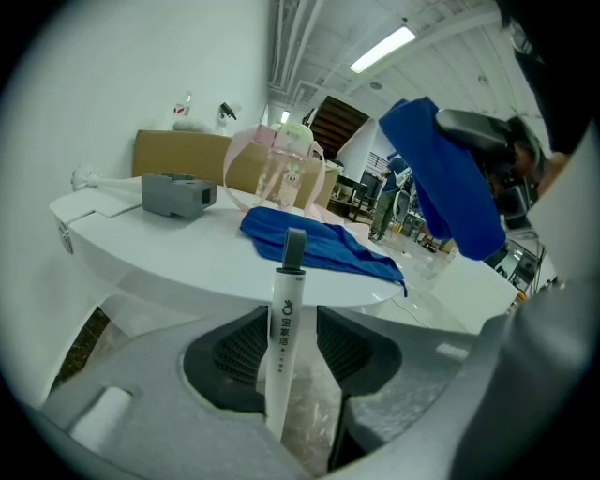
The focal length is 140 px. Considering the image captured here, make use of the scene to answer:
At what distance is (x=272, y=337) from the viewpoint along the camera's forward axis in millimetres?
89

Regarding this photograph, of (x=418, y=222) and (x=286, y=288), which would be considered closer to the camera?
(x=286, y=288)

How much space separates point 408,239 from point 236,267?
5.22m

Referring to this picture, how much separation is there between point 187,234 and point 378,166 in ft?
15.75

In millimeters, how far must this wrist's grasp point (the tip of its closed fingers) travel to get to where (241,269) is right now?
66

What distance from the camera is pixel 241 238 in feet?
0.58

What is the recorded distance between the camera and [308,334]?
0.12 meters

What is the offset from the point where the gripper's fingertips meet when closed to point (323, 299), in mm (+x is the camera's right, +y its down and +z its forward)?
(19, 6, 17)

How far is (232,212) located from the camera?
250mm

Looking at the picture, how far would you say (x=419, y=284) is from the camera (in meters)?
1.32

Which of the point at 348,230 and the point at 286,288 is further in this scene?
the point at 348,230

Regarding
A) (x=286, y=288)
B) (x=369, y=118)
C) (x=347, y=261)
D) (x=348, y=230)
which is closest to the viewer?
(x=286, y=288)

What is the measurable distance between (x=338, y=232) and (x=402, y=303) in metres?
1.17

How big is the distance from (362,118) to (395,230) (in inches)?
133.16

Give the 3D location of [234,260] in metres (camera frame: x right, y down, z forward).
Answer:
(-0.061, 0.023, 0.135)

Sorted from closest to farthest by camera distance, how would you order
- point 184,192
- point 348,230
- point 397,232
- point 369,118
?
1. point 184,192
2. point 348,230
3. point 369,118
4. point 397,232

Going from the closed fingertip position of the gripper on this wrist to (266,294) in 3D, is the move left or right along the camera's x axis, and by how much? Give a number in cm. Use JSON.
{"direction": "left", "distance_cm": 3.2}

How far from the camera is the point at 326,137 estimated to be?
12.427 ft

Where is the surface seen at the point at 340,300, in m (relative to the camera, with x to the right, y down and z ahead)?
(0.046, 0.064, 0.133)

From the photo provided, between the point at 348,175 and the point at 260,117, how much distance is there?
9.315 ft

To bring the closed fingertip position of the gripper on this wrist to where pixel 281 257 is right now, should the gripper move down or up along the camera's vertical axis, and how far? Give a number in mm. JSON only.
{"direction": "up", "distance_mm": 30}

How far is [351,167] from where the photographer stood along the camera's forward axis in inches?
144.76

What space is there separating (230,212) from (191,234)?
0.11 meters

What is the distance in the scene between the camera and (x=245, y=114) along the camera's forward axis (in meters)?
1.67

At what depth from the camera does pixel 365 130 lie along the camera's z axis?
3.14 meters

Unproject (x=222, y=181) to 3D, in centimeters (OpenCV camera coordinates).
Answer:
(-24.7, -19.1, 43.2)

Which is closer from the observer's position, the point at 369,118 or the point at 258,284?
the point at 258,284
